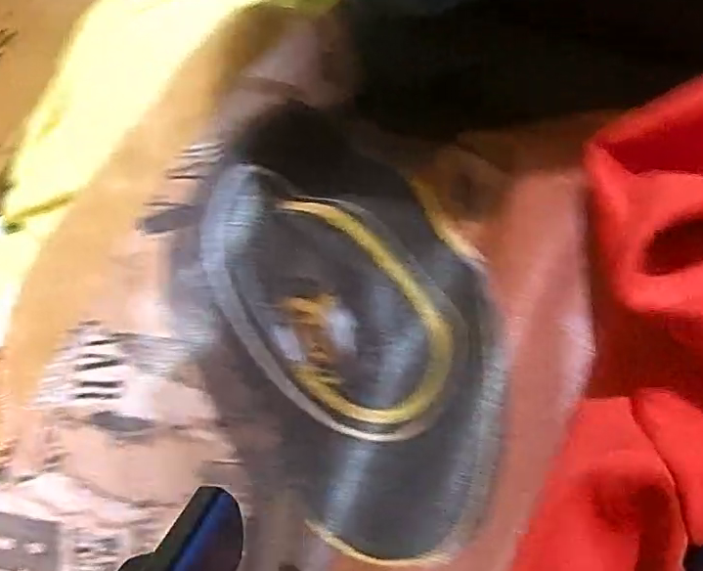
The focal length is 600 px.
nearer item, pixel (476, 528) vs pixel (546, 193) = pixel (476, 528)
pixel (433, 441) range from camera (cm) = 16.4
camera depth of pixel (322, 99) (cm) = 20.9
pixel (366, 24) depth value (cm) = 19.4
more distant of pixel (100, 39) / pixel (24, 394) = pixel (100, 39)
d(pixel (433, 441), pixel (366, 24)) (cm) = 14.0
